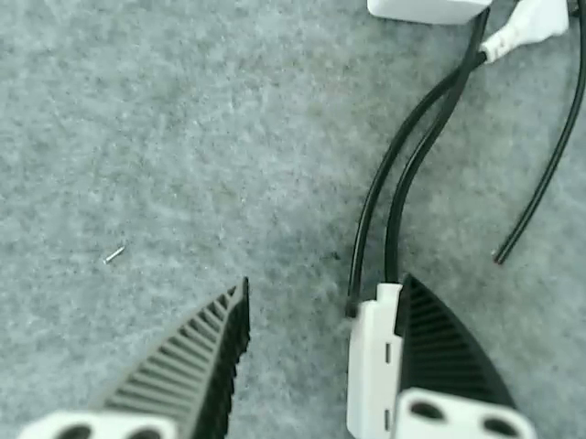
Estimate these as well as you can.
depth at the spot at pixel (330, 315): 16.6 centimetres.
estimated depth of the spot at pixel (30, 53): 16.9 centimetres.
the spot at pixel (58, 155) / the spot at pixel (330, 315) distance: 12.6 centimetres.
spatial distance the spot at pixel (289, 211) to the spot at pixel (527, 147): 10.7 centimetres.
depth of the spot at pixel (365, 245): 17.0 centimetres.
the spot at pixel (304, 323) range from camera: 16.5 centimetres.
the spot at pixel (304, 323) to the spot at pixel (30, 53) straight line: 15.7 centimetres.
